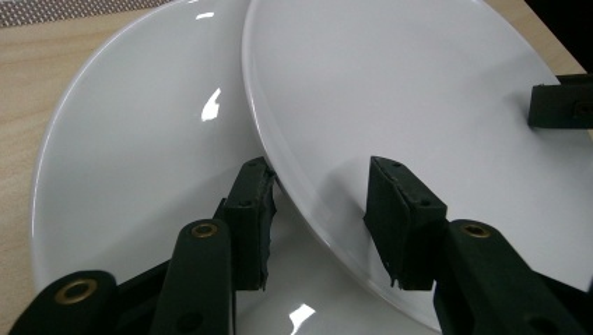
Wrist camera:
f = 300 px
how far away is the point at (178, 166) from the point at (129, 78)
Options: 7.1cm | 2.1cm | 13.0cm | 3.9cm
3.9cm

Measured from the camera, is the point at (178, 166) farther than the point at (498, 67)?
Options: Yes | No
No

How far off is the point at (129, 78) from whoever took this picture?
Options: 2.6cm | 11.7cm | 5.5cm
11.7cm

Does the point at (32, 16) lie farther from the camera than the point at (469, 231)?
Options: No | Yes
Yes

From the viewpoint of this shot, is the point at (462, 177) under 8cm away?
Options: Yes | No
No

